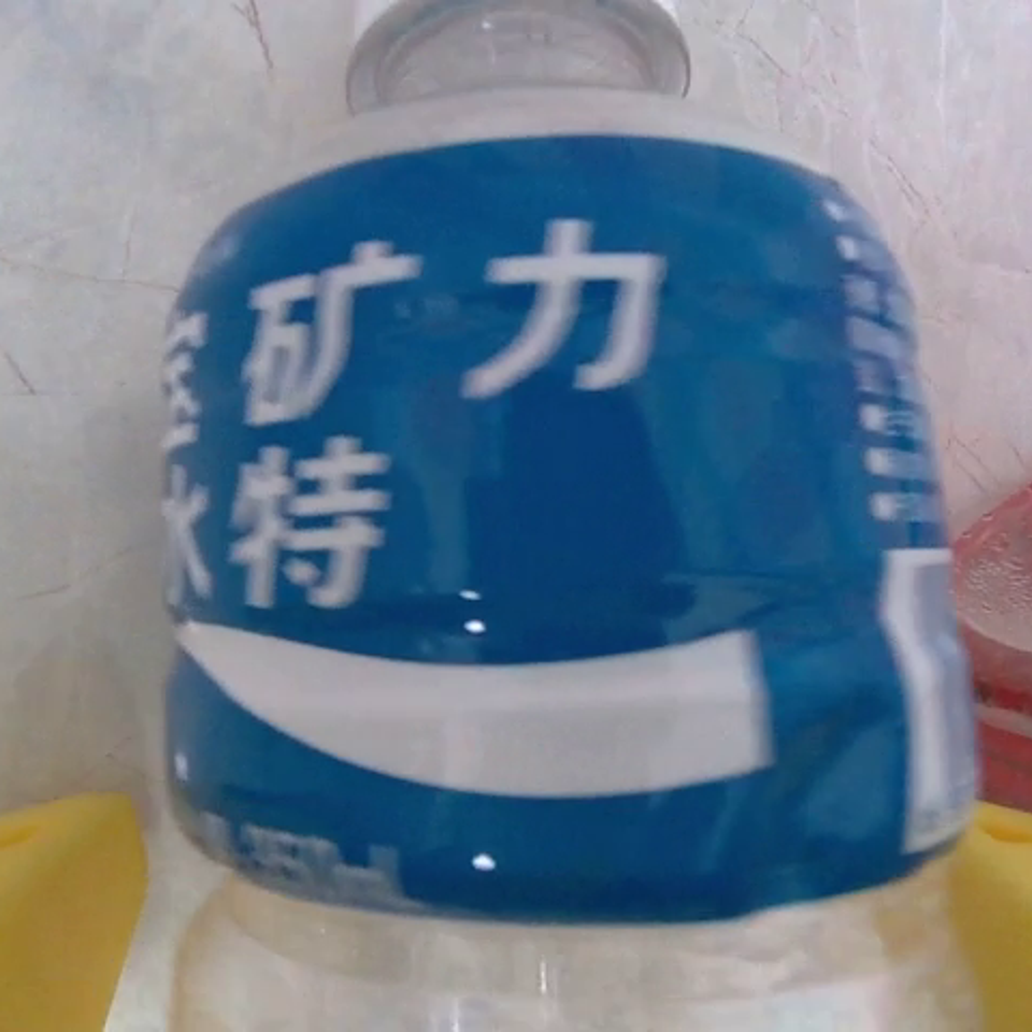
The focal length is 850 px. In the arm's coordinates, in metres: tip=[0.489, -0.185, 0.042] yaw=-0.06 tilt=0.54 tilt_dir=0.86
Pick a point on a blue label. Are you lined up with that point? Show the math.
Blue label: at (553, 540)
Going straight down, the gripper lands at: (457, 786)
Error right in the image ~ -0.009 m (measured in the arm's xy plane; from this camera angle, the point appears right of the landing spot)
Error up in the image ~ 0.036 m
Image right, in the arm's axes = (cos(yaw), sin(yaw)) = (cos(-0.06), sin(-0.06)) = (0.998, -0.060)
Image up, in the arm's axes = (-sin(yaw), cos(yaw)) = (0.060, 0.998)
Move = error right * image right + error up * image up = -0.009 * (0.998, -0.060) + 0.036 * (0.060, 0.998) = (-0.007, 0.036) m
New position = tip + move = (0.489, -0.185) + (-0.007, 0.036) = (0.482, -0.149) m
Length of the move = sqrt((-0.007)**2 + 0.036**2) = 0.037 m
Lined up (within 0.02 m)? 0.037 >= 0.02, so no
